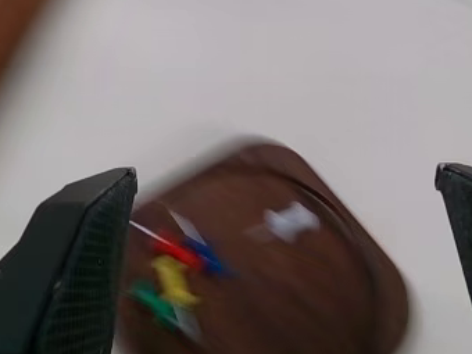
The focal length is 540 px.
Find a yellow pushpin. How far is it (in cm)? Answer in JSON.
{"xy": [171, 270], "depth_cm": 16.5}
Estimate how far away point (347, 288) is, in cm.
17.6
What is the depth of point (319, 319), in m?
0.17
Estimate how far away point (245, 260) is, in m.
0.17
